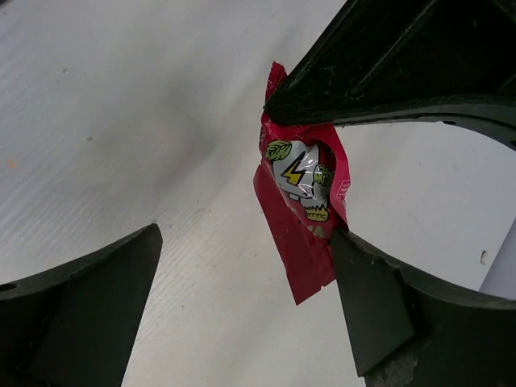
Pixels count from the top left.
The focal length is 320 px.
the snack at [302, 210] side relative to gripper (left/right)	right
